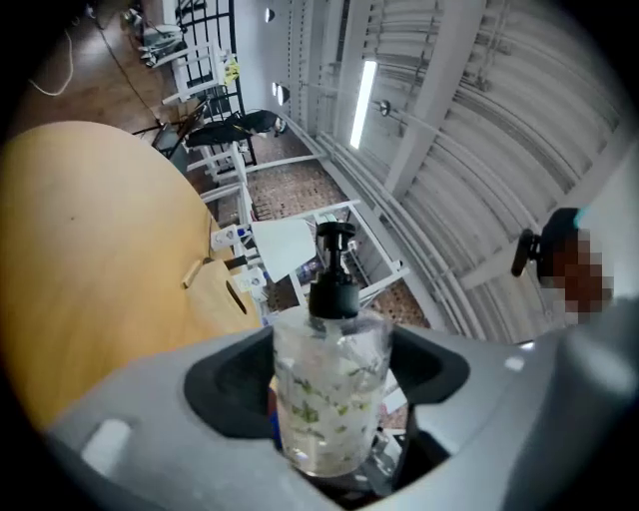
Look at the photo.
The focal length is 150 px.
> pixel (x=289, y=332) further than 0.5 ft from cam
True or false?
false
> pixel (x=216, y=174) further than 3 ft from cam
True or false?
true
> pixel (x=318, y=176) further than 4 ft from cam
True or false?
true
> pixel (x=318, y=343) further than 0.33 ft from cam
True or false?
false
